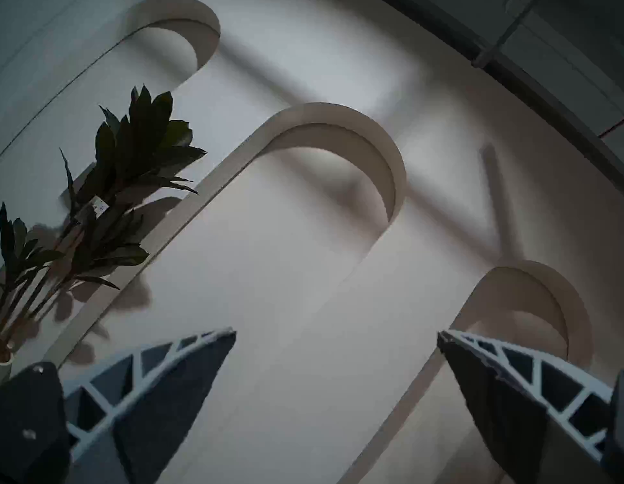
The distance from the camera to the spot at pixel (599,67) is 8.6 ft.
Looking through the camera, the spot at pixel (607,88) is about 8.7 ft away.
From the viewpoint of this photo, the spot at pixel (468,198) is 4.9 ft away.
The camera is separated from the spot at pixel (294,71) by 5.3 ft.
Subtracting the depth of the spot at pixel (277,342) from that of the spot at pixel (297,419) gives -0.8 ft.
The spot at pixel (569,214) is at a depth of 4.9 ft.
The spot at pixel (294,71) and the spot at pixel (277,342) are 4.5 ft apart.
